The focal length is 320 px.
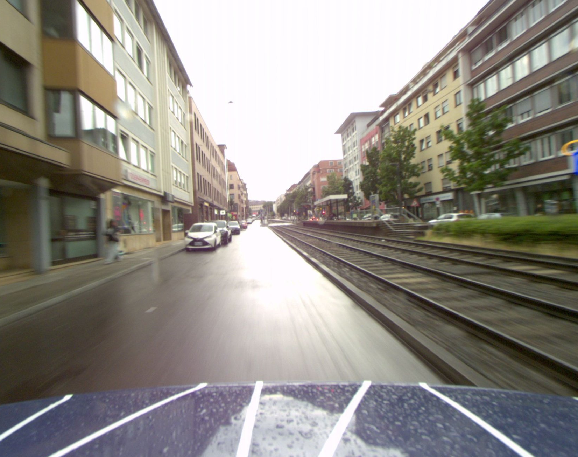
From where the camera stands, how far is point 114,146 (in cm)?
1164

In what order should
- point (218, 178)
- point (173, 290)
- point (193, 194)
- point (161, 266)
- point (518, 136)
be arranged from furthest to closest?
1. point (218, 178)
2. point (193, 194)
3. point (518, 136)
4. point (161, 266)
5. point (173, 290)

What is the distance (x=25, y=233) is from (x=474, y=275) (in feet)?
39.8

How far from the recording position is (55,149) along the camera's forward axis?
8.88 m

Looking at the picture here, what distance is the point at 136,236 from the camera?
51.0ft

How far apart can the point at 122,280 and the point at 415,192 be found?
113 ft

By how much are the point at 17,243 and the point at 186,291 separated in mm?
5559

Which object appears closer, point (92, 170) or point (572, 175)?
point (92, 170)

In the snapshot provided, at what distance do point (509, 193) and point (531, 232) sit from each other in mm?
19852

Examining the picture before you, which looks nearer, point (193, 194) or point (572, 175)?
point (572, 175)

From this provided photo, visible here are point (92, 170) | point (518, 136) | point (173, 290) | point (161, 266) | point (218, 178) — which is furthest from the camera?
point (218, 178)

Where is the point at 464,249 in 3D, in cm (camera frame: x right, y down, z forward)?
(671, 79, 1314)

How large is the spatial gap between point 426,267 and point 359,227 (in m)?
18.2

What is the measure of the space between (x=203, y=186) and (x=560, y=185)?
31.2m

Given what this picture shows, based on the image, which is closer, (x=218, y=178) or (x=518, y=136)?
(x=518, y=136)

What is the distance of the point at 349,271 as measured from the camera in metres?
9.53

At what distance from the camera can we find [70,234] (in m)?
10.4

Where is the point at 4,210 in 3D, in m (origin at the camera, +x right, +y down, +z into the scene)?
(-8.25, -0.50, 8.42)

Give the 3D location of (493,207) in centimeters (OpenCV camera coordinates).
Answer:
(2195, -233, 3710)

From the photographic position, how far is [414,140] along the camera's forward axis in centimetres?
3940

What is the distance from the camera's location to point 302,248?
659 inches

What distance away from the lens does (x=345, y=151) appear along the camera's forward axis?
72942 mm

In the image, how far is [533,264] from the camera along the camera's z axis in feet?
29.9
